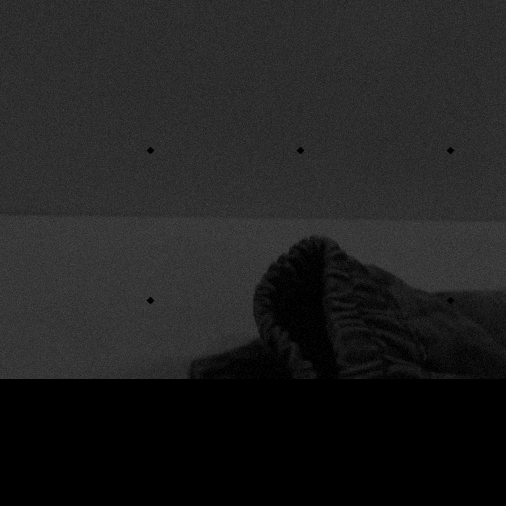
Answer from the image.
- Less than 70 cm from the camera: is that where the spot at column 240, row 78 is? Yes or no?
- Yes
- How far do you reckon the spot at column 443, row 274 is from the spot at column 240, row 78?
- About 26.3 cm
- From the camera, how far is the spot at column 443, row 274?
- About 45.4 cm
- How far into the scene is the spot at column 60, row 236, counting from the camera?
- About 36.7 cm
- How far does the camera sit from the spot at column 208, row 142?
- About 39.7 cm
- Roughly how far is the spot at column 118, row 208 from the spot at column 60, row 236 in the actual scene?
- About 5.3 cm
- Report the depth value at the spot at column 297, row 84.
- About 39.9 cm
